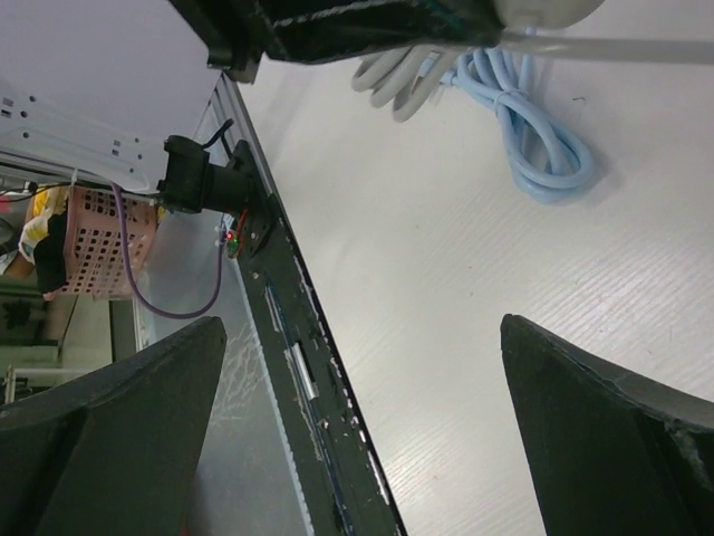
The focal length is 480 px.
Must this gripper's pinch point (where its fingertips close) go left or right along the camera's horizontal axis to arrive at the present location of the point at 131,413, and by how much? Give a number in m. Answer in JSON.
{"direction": "left", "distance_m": 0.043}

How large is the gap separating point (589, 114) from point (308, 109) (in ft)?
1.222

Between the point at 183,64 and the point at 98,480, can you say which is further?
the point at 183,64

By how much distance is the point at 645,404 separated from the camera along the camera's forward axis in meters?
0.078

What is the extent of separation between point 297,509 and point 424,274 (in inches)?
11.25

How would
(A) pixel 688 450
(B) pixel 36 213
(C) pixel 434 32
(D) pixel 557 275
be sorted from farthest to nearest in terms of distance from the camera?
(B) pixel 36 213 > (D) pixel 557 275 > (C) pixel 434 32 > (A) pixel 688 450

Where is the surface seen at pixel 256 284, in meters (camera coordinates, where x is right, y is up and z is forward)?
(-0.132, -0.021, 0.637)

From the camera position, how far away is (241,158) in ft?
2.359

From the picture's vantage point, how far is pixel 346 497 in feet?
1.444

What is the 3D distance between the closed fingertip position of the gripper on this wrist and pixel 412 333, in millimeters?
263

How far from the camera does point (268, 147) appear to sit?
67.7 cm

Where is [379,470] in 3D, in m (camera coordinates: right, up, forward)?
(0.020, -0.174, 0.414)

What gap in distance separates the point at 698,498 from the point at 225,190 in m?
0.644

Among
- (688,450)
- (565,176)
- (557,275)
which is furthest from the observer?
(557,275)

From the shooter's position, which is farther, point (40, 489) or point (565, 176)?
point (565, 176)

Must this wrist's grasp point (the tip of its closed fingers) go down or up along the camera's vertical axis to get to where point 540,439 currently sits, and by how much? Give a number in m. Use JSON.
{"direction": "down", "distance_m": 0.024}

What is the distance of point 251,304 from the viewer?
2.102 ft

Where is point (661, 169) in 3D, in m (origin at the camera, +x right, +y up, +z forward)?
(0.173, 0.056, 0.269)

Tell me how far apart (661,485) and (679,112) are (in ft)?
0.879

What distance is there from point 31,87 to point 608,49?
2.776 ft

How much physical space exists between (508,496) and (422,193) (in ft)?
0.799

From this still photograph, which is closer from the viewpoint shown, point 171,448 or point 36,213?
point 171,448

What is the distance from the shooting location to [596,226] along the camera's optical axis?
0.294 metres

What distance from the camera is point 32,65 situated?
756 mm

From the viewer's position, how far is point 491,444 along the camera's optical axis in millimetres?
331

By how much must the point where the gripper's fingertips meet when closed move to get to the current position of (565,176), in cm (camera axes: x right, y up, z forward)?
(12.3, 7.1, 13.4)

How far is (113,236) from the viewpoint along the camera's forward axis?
989 millimetres
